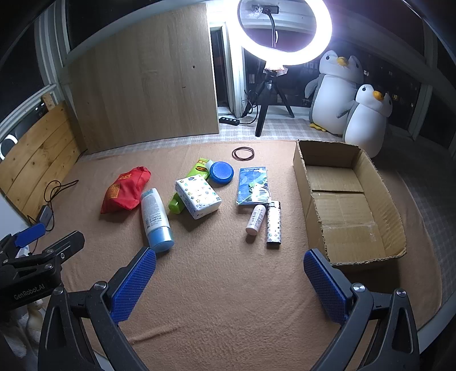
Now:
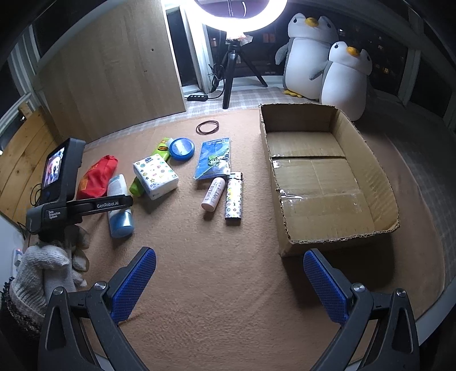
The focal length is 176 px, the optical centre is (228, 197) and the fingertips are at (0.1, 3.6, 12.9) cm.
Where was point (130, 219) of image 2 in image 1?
[170, 235]
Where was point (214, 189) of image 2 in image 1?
[257, 215]
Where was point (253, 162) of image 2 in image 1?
[288, 192]
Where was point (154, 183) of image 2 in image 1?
[200, 203]
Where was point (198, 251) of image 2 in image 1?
[241, 271]
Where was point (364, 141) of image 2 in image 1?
[382, 180]
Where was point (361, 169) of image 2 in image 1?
[377, 204]
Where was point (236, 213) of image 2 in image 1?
[277, 238]
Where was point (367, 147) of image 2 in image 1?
[384, 185]
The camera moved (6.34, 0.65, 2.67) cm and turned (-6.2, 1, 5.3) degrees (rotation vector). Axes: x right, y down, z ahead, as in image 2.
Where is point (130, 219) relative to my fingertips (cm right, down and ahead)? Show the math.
In image 1: (170, 235)
Lens distortion: too large to triangulate
Estimated depth ≈ 24.7 cm
Right of the camera ≈ -15.7 cm
Down from the camera ≈ 3.5 cm
Offset = (right, down, depth) − fingertips = (-15.7, 3.5, 24.7) − (0.1, 3.6, 12.9) = (-15.8, -0.1, 11.8) cm
Between the fingers? no
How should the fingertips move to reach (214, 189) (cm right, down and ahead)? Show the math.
In image 1: (257, 215)
Lens distortion: small
Without the rotation = (257, 215) rotated by (6.2, -1, -5.3) degrees = (254, 193)
Parallax in x = 254 − 214 = 40 px
Pixels from centre = 254 − 228 = 26 px
Depth = (focal length × move right − pixels from centre × move ahead) ÷ parallax = (176 × 6.34 − 26 × 2.67) ÷ 40 = (1115.84 − 69.42) ÷ 40 = 1046.42 ÷ 40 = 26.2 cm
Right of the camera = (x − centre x) × depth ÷ focal length = (214 − 228) × 26.2 ÷ 176 = -2.1 cm
Down from the camera = (y − centre y) × depth ÷ focal length = (189 − 197) × 26.2 ÷ 176 = -1.2 cm
Offset = (right, down, depth) − fingertips = (-2.1, -1.2, 26.2) − (0.1, 3.6, 12.9) = (-2.2, -4.8, 13.3) cm
Between the fingers? no
